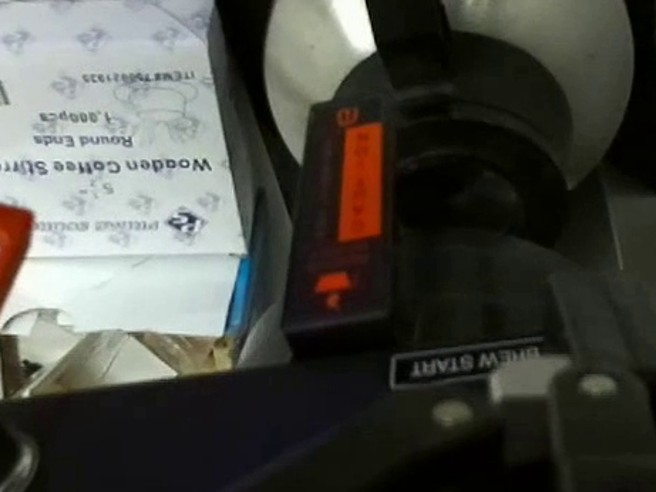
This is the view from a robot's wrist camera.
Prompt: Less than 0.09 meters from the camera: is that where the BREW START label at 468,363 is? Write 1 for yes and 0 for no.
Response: 0

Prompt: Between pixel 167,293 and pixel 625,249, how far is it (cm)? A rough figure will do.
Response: I'd say 25 centimeters.

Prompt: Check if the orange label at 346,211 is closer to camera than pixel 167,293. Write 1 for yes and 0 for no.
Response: 1

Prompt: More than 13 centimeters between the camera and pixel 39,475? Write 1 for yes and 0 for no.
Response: 1

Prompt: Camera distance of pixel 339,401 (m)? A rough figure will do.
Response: 0.22 meters from the camera.

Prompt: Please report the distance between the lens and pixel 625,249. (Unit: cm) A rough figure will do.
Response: Estimated at 55 centimeters.

